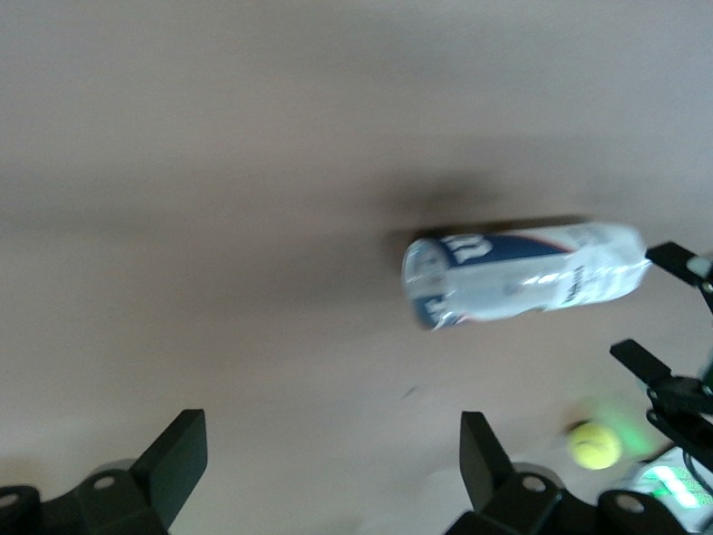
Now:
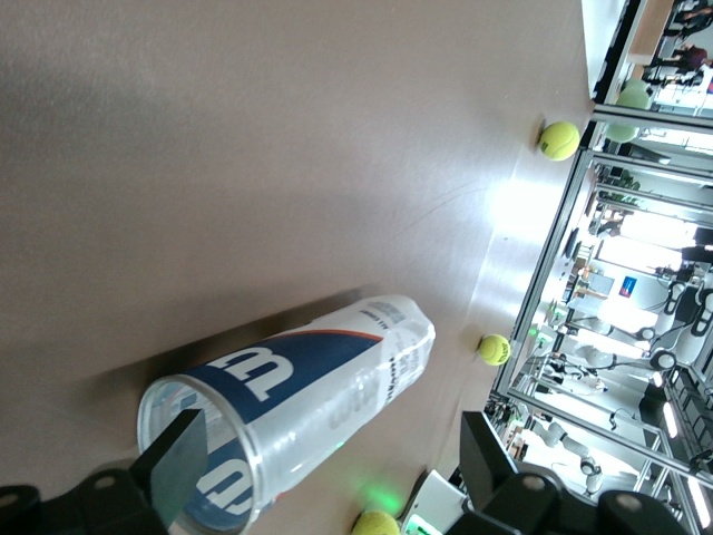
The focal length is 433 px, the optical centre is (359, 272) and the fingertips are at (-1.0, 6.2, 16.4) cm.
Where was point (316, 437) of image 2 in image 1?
[492, 295]
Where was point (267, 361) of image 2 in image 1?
[476, 242]
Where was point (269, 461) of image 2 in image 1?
[455, 296]
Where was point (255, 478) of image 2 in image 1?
[446, 302]
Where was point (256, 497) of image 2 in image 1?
[445, 312]
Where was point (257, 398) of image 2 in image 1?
[457, 261]
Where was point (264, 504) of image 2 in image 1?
[447, 315]
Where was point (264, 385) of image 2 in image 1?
[465, 255]
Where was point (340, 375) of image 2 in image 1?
[524, 266]
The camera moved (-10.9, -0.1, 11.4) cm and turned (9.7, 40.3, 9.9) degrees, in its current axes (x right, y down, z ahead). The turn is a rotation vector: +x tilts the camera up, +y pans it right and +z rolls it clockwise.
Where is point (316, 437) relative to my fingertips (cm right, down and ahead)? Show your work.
Same point in image 1: (492, 295)
Lens distortion: small
Without the rotation = (492, 295) rotated by (-9.7, -40.3, -9.9) degrees = (183, 379)
Parallax in x = 183 - 316 = -133 px
Pixels from centre = 183 - 359 = -176 px
Depth = (focal length · move right - pixels from centre · move ahead) / parallax = (433 · (-10.9) - (-176) · 11.4) / (-133) = (-4719.7 - (-2006.4)) / (-133) = -2713.3 / (-133) = 20.4 cm
Right of the camera = (x - centre x) · depth / focal length = (316 - 359) · 20.4 / 433 = -2.0 cm
Down from the camera = (y - centre y) · depth / focal length = (437 - 272) · 20.4 / 433 = 7.8 cm
Offset = (right, down, depth) - fingertips = (-2.0, 7.8, 20.4) - (-1.0, 6.2, 16.4) = (-1.0, 1.6, 4.0) cm
Between the fingers? no
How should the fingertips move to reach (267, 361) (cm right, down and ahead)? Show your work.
Same point in image 1: (476, 242)
Lens distortion: small
Without the rotation = (476, 242) rotated by (-9.7, -40.3, -9.9) degrees = (156, 327)
Parallax in x = 156 - 267 = -111 px
Pixels from centre = 156 - 359 = -203 px
Depth = (focal length · move right - pixels from centre · move ahead) / parallax = (433 · (-10.9) - (-203) · 11.4) / (-111) = (-4719.7 - (-2314.2)) / (-111) = -2405.5 / (-111) = 21.7 cm
Right of the camera = (x - centre x) · depth / focal length = (267 - 359) · 21.7 / 433 = -4.6 cm
Down from the camera = (y - centre y) · depth / focal length = (361 - 272) · 21.7 / 433 = 4.5 cm
Offset = (right, down, depth) - fingertips = (-4.6, 4.5, 21.7) - (-1.0, 6.2, 16.4) = (-3.6, -1.7, 5.3) cm
Between the fingers? no
